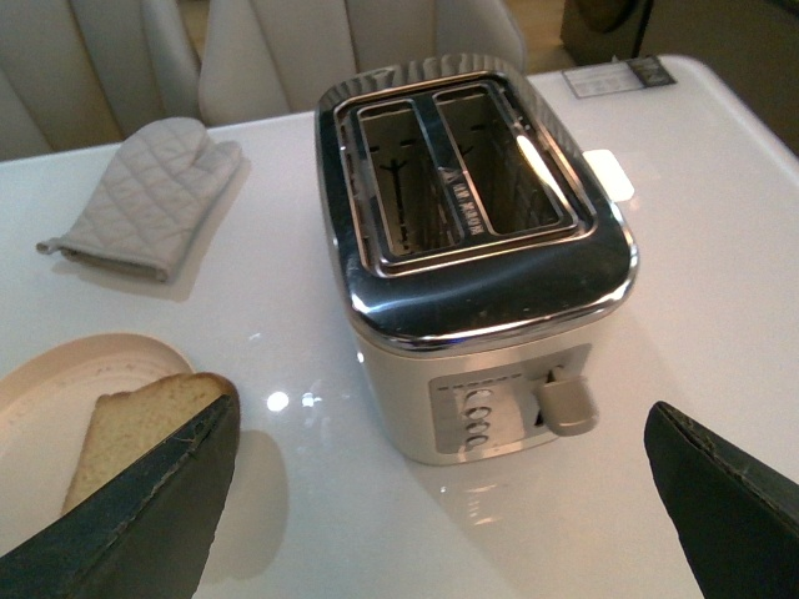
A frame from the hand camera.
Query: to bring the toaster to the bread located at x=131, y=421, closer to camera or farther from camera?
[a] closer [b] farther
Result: b
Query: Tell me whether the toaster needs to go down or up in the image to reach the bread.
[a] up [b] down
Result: b
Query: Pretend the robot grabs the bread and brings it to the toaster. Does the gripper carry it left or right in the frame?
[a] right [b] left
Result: a
